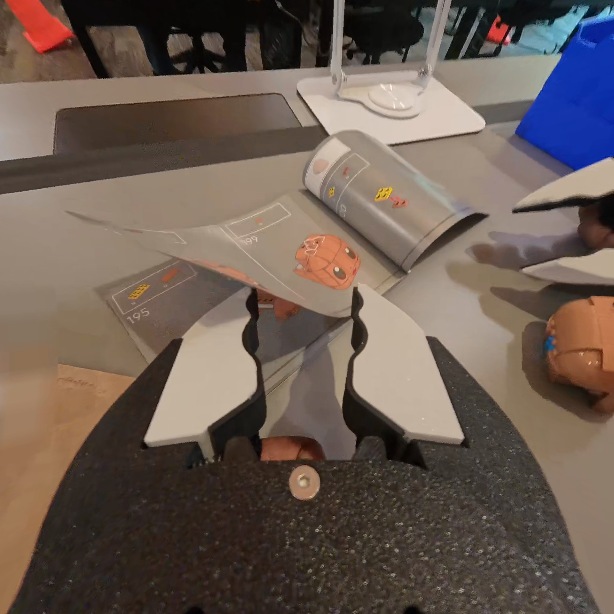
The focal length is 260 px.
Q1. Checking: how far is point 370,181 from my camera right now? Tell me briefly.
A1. Looks like 19.7 centimetres.

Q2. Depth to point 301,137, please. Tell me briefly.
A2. About 29.8 centimetres from the camera.

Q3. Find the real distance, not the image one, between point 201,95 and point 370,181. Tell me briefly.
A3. Approximately 27.3 centimetres.

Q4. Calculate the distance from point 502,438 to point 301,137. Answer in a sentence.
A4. The distance is about 33.2 centimetres.

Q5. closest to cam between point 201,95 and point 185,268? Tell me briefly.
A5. Point 185,268, by the look of it.

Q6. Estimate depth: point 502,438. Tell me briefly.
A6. About 6.1 centimetres from the camera.

